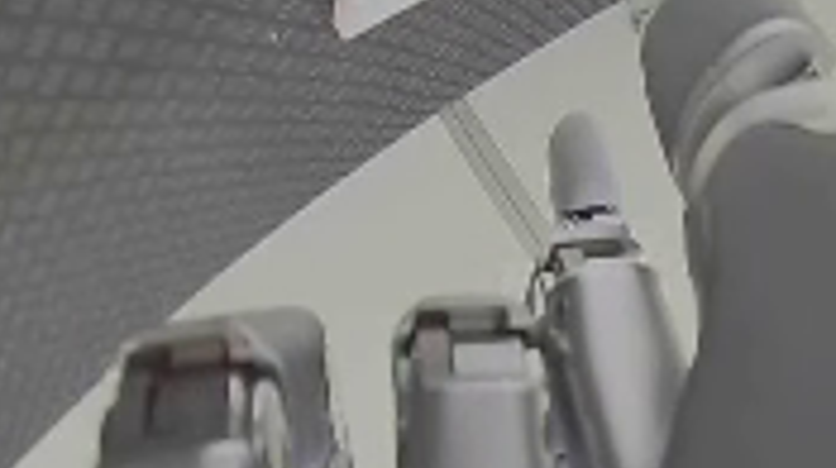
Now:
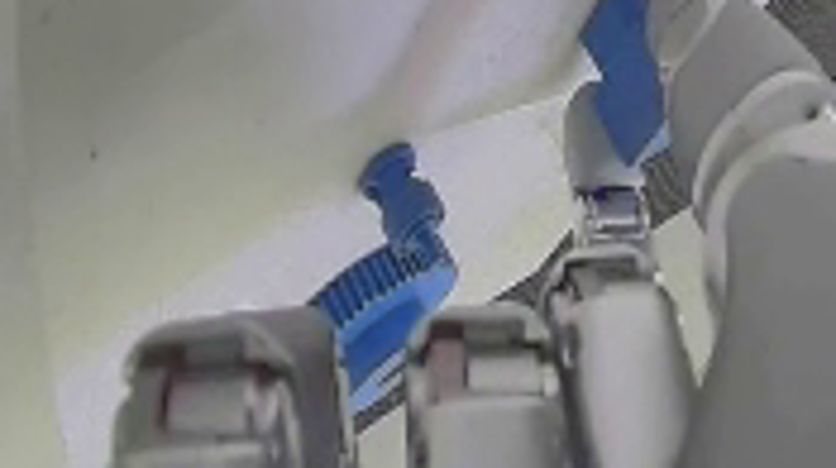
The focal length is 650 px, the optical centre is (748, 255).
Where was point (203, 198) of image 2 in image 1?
out of view
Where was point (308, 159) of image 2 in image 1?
out of view
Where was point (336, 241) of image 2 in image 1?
out of view
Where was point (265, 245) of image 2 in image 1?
out of view
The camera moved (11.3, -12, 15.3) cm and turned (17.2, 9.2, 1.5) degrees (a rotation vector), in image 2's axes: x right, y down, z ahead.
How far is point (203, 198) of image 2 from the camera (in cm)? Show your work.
In image 1: out of view, so can't triangulate
Depth by eye: about 8.1 cm
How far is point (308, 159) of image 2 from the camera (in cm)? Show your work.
In image 1: out of view, so can't triangulate
Depth by eye: about 10.0 cm
